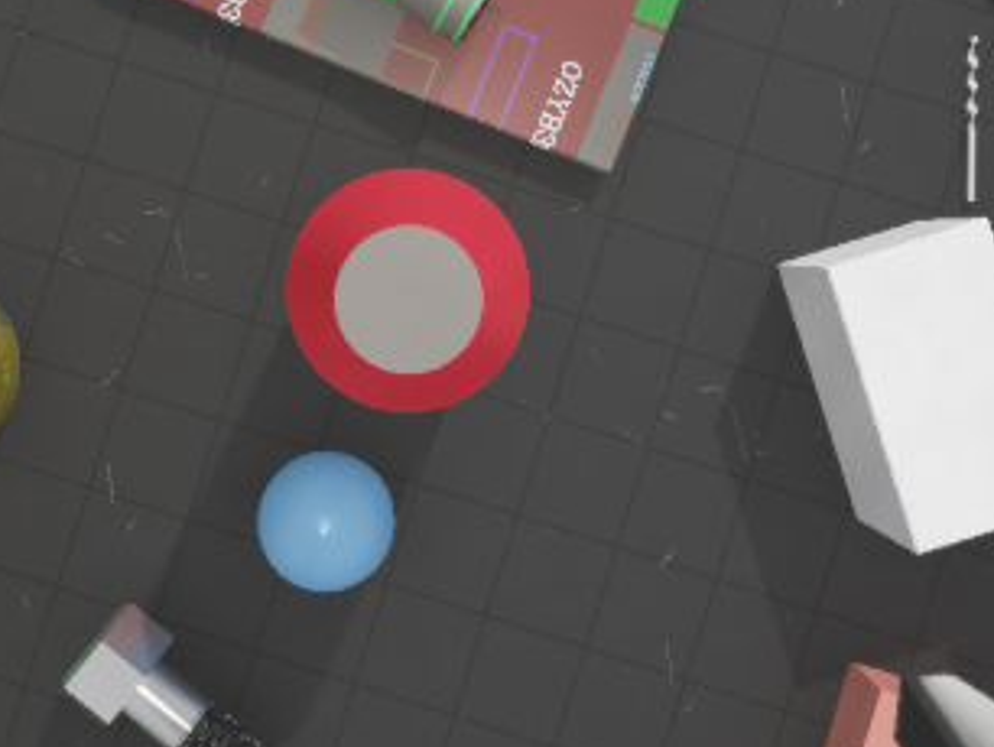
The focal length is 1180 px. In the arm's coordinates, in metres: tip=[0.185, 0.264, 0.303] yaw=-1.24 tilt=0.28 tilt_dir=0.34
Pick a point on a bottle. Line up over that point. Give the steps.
Bottle: at (407, 290)
Spot straight below the gripper: (403, 390)
Offset right in the picture ≈ 0.002 m
Offset up in the picture ≈ 0.039 m
Picture right, in the arm's axes = (cos(yaw), sin(yaw)) = (cos(-1.24), sin(-1.24)) = (0.325, -0.946)
Picture up, in the arm's axes = (-sin(yaw), cos(yaw)) = (0.946, 0.325)
Move = offset right × picture right + offset up × picture up = 0.002 × (0.325, -0.946) + 0.039 × (0.946, 0.325) = (0.038, 0.011) m
New position = tip + move = (0.185, 0.264) + (0.038, 0.011) = (0.223, 0.275) m
Distance to move = √(0.038² + 0.011²) = 0.040 m
Lined up before moving (within 0.02 m)? 0.040 ≥ 0.02, so no
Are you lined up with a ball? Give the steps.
Ball: at (326, 521)
Spot straight below the gripper: (403, 390)
Offset right in the picture ≈ -0.023 m
Offset up in the picture ≈ -0.033 m
Picture right, in the arm's axes = (cos(yaw), sin(yaw)) = (cos(-1.24), sin(-1.24)) = (0.325, -0.946)
Picture up, in the arm's axes = (-sin(yaw), cos(yaw)) = (0.946, 0.325)
Move = offset right × picture right + offset up × picture up = -0.023 × (0.325, -0.946) + (-0.033) × (0.946, 0.325) = (-0.039, 0.011) m
New position = tip + move = (0.185, 0.264) + (-0.039, 0.011) = (0.146, 0.275) m
Distance to move = √((-0.039)² + 0.011²) = 0.041 m
Lined up (within 0.02 m)? 0.041 ≥ 0.02, so no
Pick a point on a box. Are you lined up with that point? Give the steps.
Box: at (927, 384)
Spot straight below the gripper: (403, 390)
Offset right in the picture ≈ 0.153 m
Offset up in the picture ≈ 0.006 m
Picture right, in the arm's axes = (cos(yaw), sin(yaw)) = (cos(-1.24), sin(-1.24)) = (0.325, -0.946)
Picture up, in the arm's axes = (-sin(yaw), cos(yaw)) = (0.946, 0.325)
Move = offset right × picture right + offset up × picture up = 0.153 × (0.325, -0.946) + 0.006 × (0.946, 0.325) = (0.055, -0.143) m
New position = tip + move = (0.185, 0.264) + (0.055, -0.143) = (0.240, 0.121) m
Distance to move = √(0.055² + (-0.143)²) = 0.153 m
Lined up (within 0.02 m)? 0.153 ≥ 0.02, so no
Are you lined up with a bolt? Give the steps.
Bolt: at (167, 706)
Spot straight below the gripper: (403, 390)
Offset right in the picture ≈ -0.074 m
Offset up in the picture ≈ -0.095 m
Picture right, in the arm's axes = (cos(yaw), sin(yaw)) = (cos(-1.24), sin(-1.24)) = (0.325, -0.946)
Picture up, in the arm's axes = (-sin(yaw), cos(yaw)) = (0.946, 0.325)
Move = offset right × picture right + offset up × picture up = -0.074 × (0.325, -0.946) + (-0.095) × (0.946, 0.325) = (-0.114, 0.039) m
New position = tip + move = (0.185, 0.264) + (-0.114, 0.039) = (0.071, 0.303) m
Distance to move = √((-0.114)² + 0.039²) = 0.120 m
Lined up (within 0.02 m)? 0.120 ≥ 0.02, so no
